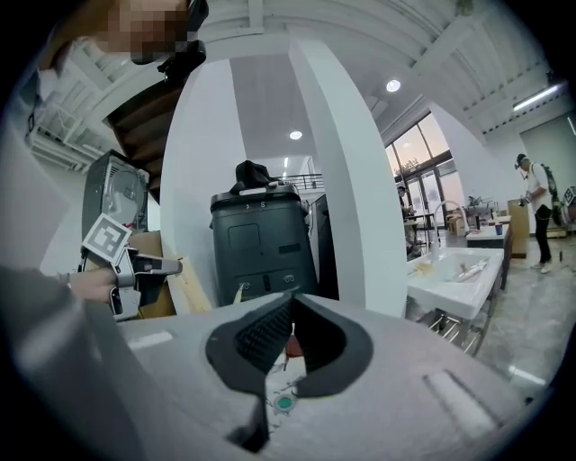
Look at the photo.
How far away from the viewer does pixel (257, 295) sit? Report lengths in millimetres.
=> ~640 millimetres
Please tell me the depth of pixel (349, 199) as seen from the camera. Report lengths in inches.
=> ~17.3 inches
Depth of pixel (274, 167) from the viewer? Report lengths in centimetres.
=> ~623.5 centimetres
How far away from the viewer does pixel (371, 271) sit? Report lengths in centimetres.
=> ~39.9 centimetres
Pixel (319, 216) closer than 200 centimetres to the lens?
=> yes
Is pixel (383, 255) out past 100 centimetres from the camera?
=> no
